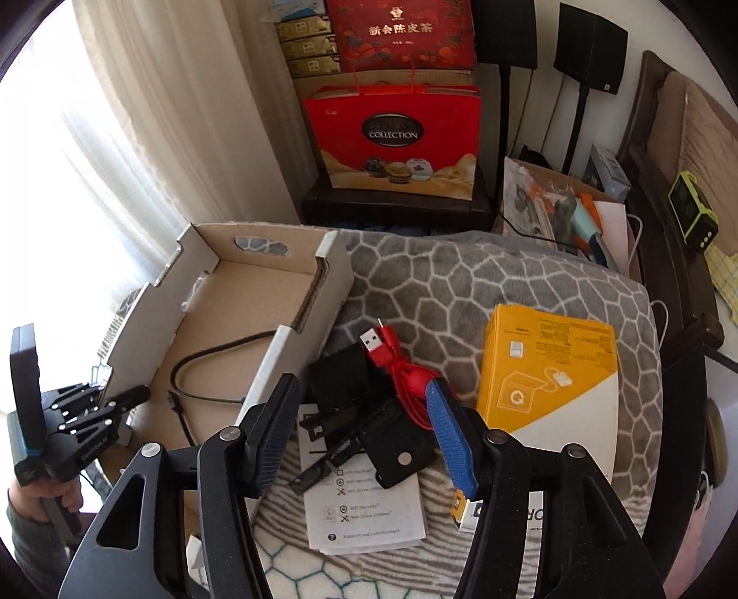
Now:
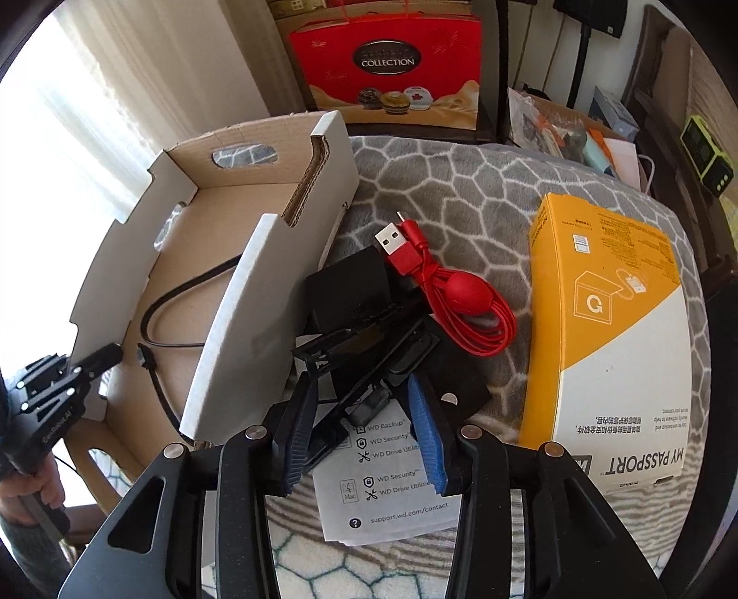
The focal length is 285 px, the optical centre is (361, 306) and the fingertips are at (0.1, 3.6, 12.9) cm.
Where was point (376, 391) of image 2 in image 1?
[352, 444]
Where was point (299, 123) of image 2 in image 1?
[307, 234]
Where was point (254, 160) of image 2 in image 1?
[269, 250]
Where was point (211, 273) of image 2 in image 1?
[232, 344]
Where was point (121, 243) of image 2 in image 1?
[153, 303]
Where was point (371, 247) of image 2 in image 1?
[357, 344]
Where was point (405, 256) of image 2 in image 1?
[380, 354]
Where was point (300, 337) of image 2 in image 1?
[302, 405]
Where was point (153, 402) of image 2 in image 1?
[179, 440]
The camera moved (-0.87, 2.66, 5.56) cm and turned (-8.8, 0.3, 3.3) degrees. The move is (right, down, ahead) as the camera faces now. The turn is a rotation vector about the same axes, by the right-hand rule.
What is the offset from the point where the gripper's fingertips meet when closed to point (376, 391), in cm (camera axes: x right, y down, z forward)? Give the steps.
Same point in image 1: (352, 444)
Lens distortion: small
Corrected for the turn = (352, 444) rotated by (8.8, -0.3, -3.3) degrees = (357, 394)
Disparity in x = 357 - 376 = -19 px
Pixels from centre = 357 - 361 = -4 px
Depth = (focal length * move right - pixels from centre * move ahead) / disparity = (285 * (-0.87) - (-4) * 5.56) / (-19) = (-247.95 - (-22.24)) / (-19) = -225.71 / (-19) = 11.9 cm
Right of the camera: about 0.6 cm
Down from the camera: about 3.7 cm
From the fingertips = (right, down, depth) - fingertips = (0.6, 3.7, 11.9) - (0.1, 3.6, 12.9) = (0.5, 0.1, -1.0) cm
Is that point where the fingertips would close? yes
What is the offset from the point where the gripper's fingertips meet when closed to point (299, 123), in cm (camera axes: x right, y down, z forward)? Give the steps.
Same point in image 1: (307, 234)
Lens distortion: too large to triangulate
Estimated depth: about 14.3 cm
Right of the camera: about -3.7 cm
Down from the camera: about -11.0 cm
From the fingertips = (right, down, depth) - fingertips = (-3.7, -11.0, 14.3) - (0.1, 3.6, 12.9) = (-3.8, -14.6, 1.4) cm
Is that point where the fingertips would close? no
